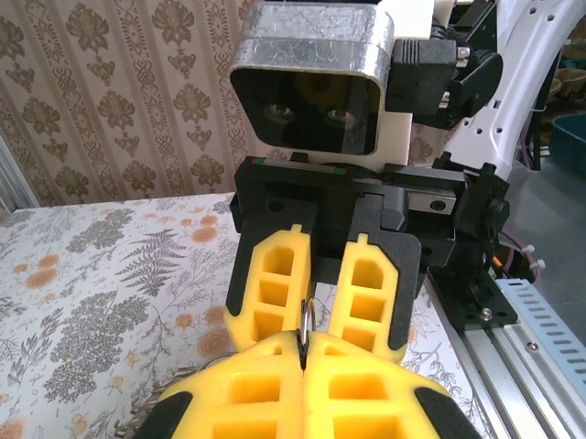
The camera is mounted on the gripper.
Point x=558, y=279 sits 43.9 centimetres from the camera.
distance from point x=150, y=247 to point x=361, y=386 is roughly 54.1 centimetres
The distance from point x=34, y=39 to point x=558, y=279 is 85.7 centimetres.
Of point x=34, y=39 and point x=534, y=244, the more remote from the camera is point x=34, y=39.
